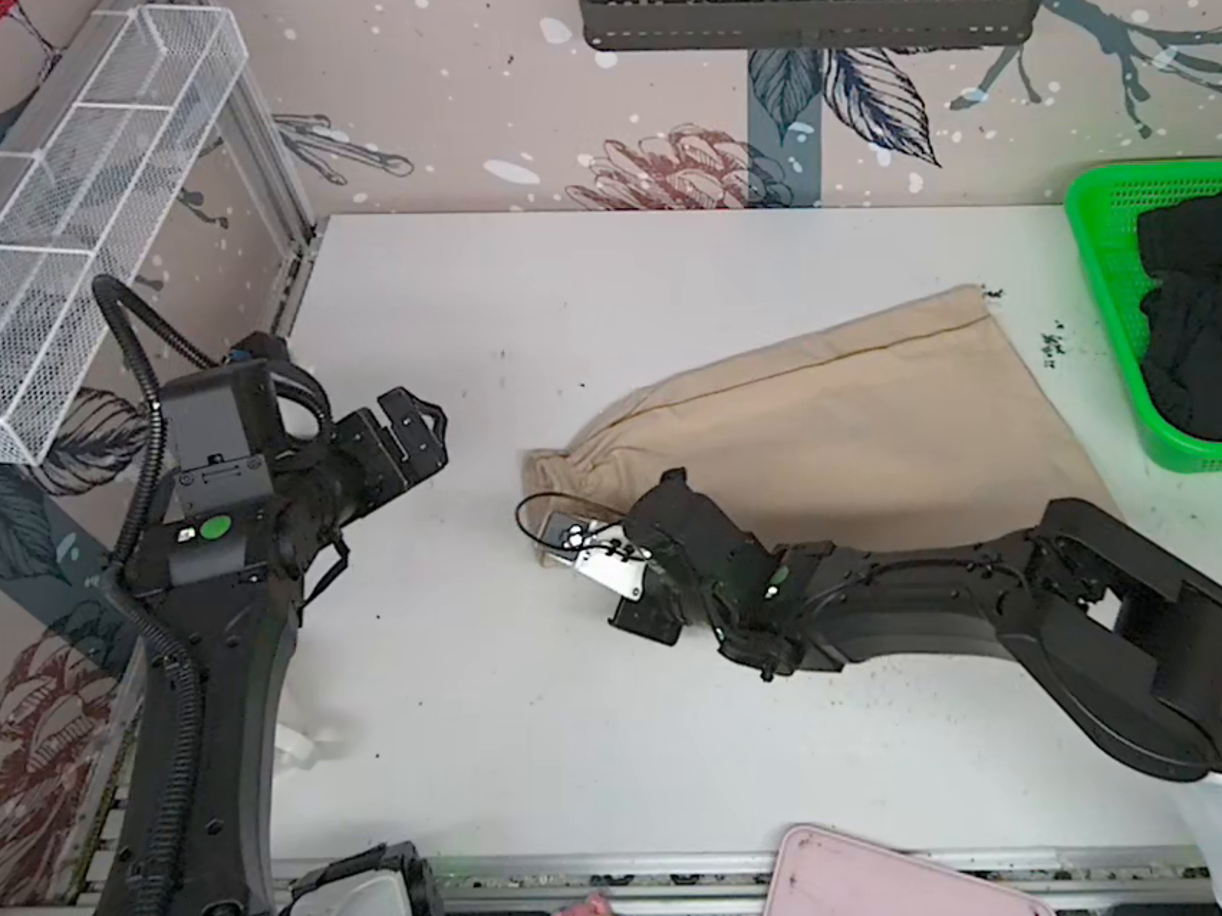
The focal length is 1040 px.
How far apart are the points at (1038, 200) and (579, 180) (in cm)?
55.0
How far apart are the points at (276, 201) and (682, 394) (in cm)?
54.1
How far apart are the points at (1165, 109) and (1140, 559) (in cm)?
75.5
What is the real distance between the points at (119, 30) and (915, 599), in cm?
79.8
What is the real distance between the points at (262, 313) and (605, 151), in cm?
43.7
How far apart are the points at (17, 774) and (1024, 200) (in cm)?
111.5
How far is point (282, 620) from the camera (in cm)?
53.8
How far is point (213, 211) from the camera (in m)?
1.11
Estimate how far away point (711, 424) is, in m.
1.01
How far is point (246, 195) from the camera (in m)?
1.19
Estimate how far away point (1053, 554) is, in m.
0.57
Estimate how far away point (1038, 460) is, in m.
1.01
